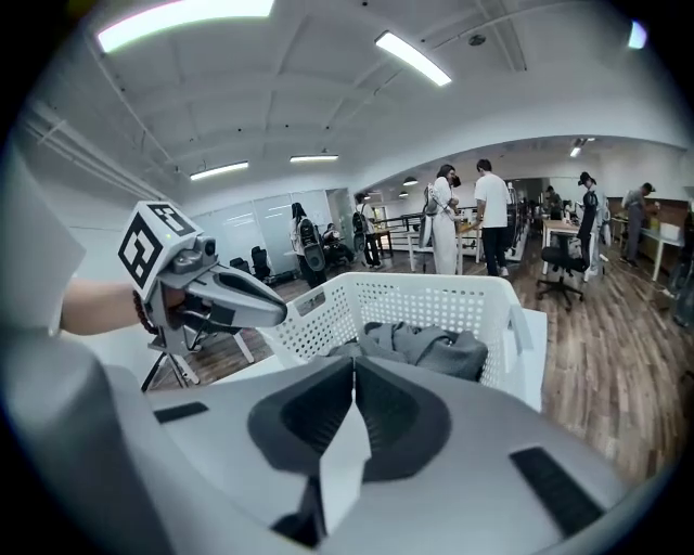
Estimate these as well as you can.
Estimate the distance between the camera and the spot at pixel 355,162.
4.54 m
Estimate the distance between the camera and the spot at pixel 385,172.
4.03 m
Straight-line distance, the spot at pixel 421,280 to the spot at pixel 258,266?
4.58 m
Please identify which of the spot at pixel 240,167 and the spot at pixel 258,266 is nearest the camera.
the spot at pixel 240,167
